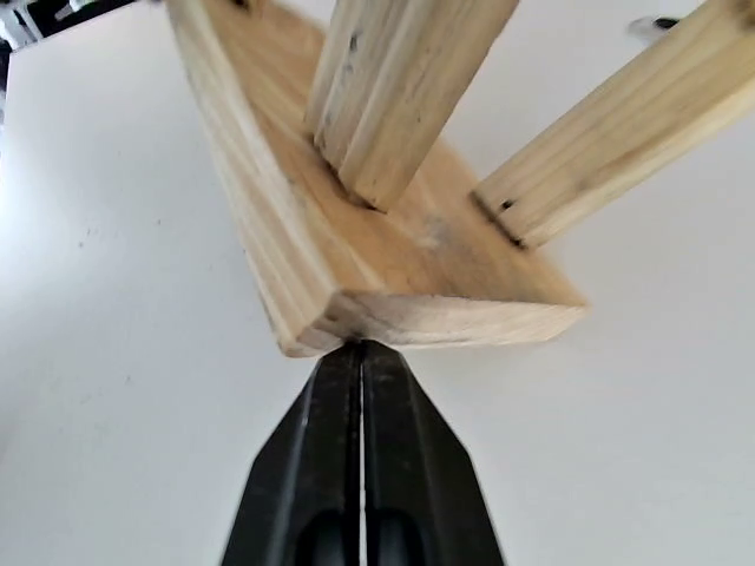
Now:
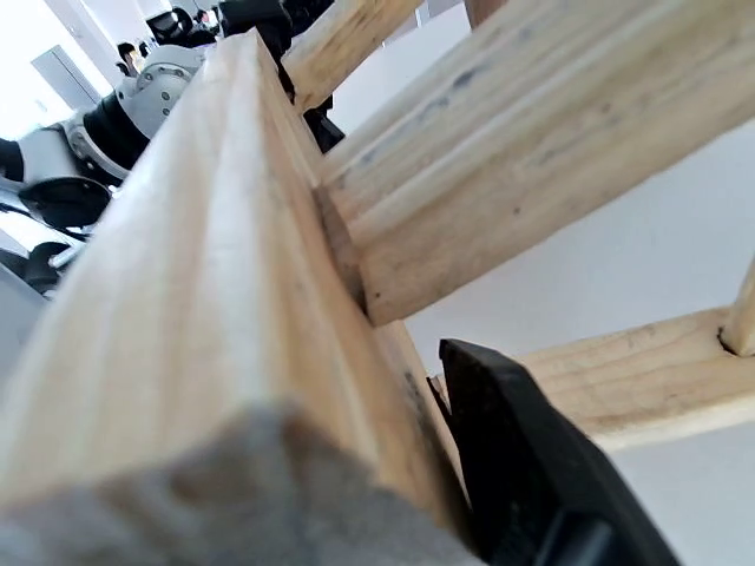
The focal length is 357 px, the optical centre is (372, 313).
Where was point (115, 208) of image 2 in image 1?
moved
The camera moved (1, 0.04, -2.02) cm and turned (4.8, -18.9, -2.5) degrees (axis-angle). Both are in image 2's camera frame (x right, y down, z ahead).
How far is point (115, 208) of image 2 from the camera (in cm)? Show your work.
Same point in image 1: it moved, so can't triangulate
Depth ~ 7.3 cm
